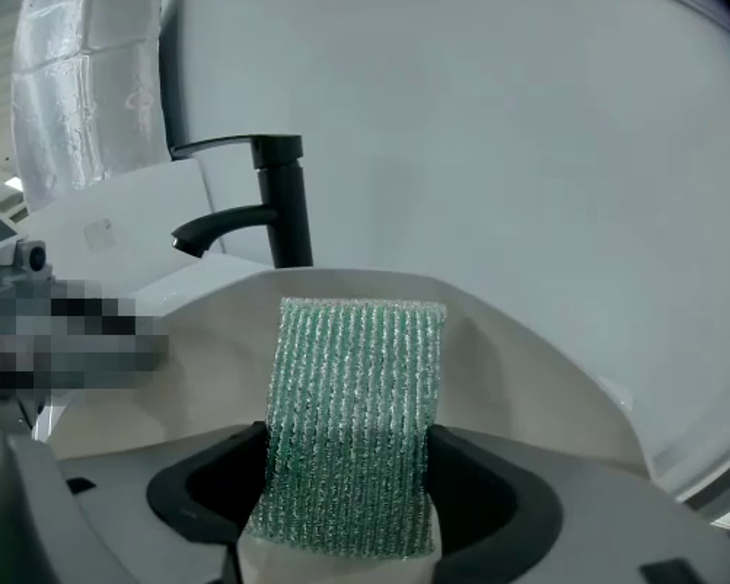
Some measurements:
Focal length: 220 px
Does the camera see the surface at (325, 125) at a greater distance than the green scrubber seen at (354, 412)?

Yep.

